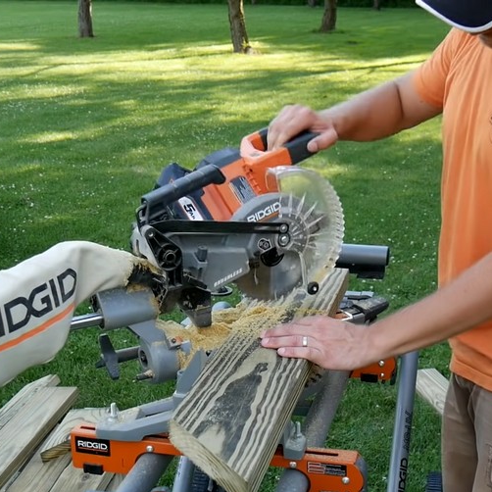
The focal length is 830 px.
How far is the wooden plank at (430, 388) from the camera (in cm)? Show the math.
Opposite edges: (435, 368), (435, 411)
Physical span ≈ 22.8 cm
Span in the image = 411 - 368 = 43 px
Distance = focal length × physical span / span in the image = 830 × 22.8 / 43 = 440.1 cm
